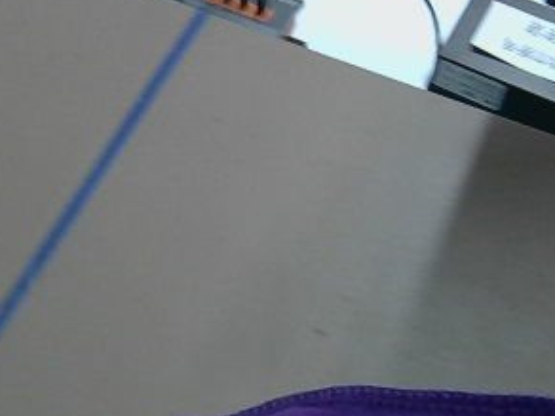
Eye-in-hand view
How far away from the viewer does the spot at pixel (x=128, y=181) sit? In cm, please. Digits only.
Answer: 54.5
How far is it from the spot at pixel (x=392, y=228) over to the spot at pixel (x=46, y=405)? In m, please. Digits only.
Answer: 0.224
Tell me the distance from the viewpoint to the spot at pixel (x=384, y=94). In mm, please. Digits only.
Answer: 577
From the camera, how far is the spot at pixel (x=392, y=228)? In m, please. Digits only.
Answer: 0.529
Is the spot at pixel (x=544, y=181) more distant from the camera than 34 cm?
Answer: yes
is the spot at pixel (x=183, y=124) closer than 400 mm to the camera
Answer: no
